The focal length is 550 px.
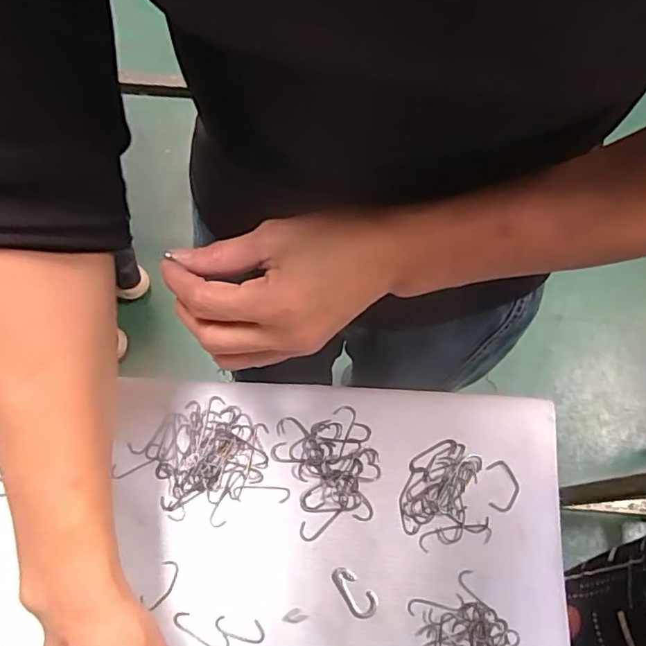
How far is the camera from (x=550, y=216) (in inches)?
10.98

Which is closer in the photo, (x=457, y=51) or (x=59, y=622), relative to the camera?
(x=59, y=622)

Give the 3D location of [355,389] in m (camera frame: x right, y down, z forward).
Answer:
(0.025, 0.054, 0.417)

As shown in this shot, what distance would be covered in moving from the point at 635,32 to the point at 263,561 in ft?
1.167

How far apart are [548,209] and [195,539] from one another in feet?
0.991

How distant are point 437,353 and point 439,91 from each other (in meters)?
0.235

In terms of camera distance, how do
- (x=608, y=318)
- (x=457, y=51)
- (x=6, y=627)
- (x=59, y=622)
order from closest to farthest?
(x=59, y=622), (x=457, y=51), (x=6, y=627), (x=608, y=318)

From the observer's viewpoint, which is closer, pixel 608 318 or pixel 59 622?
pixel 59 622

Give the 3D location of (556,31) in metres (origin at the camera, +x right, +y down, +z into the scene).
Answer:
(0.108, -0.131, 0.273)

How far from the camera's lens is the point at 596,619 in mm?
464

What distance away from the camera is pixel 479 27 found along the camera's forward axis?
0.294 meters

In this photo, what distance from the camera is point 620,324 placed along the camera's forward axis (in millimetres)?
1347

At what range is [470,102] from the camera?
11.95 inches

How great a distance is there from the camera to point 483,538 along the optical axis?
37.3 centimetres

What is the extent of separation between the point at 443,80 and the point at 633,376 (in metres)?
1.216

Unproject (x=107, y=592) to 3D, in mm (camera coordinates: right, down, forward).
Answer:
(-112, 142, 271)

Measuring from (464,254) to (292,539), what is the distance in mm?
226

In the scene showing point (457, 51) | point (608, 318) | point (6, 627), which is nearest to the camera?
point (457, 51)

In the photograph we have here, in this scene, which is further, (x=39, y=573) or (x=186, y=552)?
(x=186, y=552)

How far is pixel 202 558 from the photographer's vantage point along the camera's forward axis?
0.365 meters

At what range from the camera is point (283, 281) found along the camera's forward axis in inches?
10.40

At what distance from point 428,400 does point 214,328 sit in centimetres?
19.7

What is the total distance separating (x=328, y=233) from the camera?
11.02 inches
